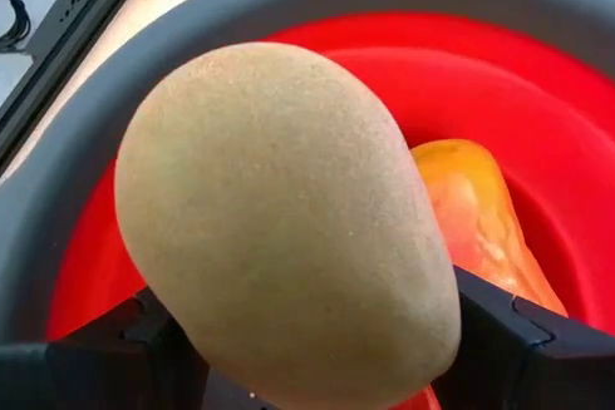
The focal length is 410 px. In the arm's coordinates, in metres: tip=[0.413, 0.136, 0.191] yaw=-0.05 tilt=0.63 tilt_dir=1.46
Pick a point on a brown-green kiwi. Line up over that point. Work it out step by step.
Brown-green kiwi: pixel (286, 221)
Where the gripper would land: (308, 259)
Offset right in the picture ~ -0.009 m
Offset up in the picture ~ 0.001 m
Picture right, in the arm's axes = (cos(yaw), sin(yaw)) = (cos(-0.05), sin(-0.05)) = (0.999, -0.050)
Picture up, in the arm's axes = (-sin(yaw), cos(yaw)) = (0.050, 0.999)
Move = offset right * picture right + offset up * picture up = -0.009 * (0.999, -0.050) + 0.001 * (0.050, 0.999) = (-0.009, 0.001) m
New position = tip + move = (0.413, 0.136) + (-0.009, 0.001) = (0.404, 0.137) m
Distance to move = sqrt((-0.009)**2 + 0.001**2) = 0.009 m
Lined up before the move (within 0.02 m)? 0.009 < 0.02, so yes
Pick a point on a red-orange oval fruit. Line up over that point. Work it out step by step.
Red-orange oval fruit: pixel (482, 230)
Where the gripper would land: (308, 259)
Offset right in the picture ~ 0.051 m
Offset up in the picture ~ 0.009 m
Picture right, in the arm's axes = (cos(yaw), sin(yaw)) = (cos(-0.05), sin(-0.05)) = (0.999, -0.050)
Picture up, in the arm's axes = (-sin(yaw), cos(yaw)) = (0.050, 0.999)
Move = offset right * picture right + offset up * picture up = 0.051 * (0.999, -0.050) + 0.009 * (0.050, 0.999) = (0.051, 0.006) m
New position = tip + move = (0.413, 0.136) + (0.051, 0.006) = (0.464, 0.142) m
Distance to move = sqrt(0.051**2 + 0.006**2) = 0.051 m
Lined up before the move (within 0.02 m)? 0.051 >= 0.02, so no
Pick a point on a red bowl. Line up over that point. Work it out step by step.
Red bowl: pixel (606, 173)
Where the gripper would land: (308, 259)
Offset right in the picture ~ 0.094 m
Offset up in the picture ~ 0.027 m
Picture right, in the arm's axes = (cos(yaw), sin(yaw)) = (cos(-0.05), sin(-0.05)) = (0.999, -0.050)
Picture up, in the arm's axes = (-sin(yaw), cos(yaw)) = (0.050, 0.999)
Move = offset right * picture right + offset up * picture up = 0.094 * (0.999, -0.050) + 0.027 * (0.050, 0.999) = (0.095, 0.022) m
New position = tip + move = (0.413, 0.136) + (0.095, 0.022) = (0.508, 0.158) m
Distance to move = sqrt(0.095**2 + 0.022**2) = 0.098 m
Lined up before the move (within 0.02 m)? 0.098 >= 0.02, so no
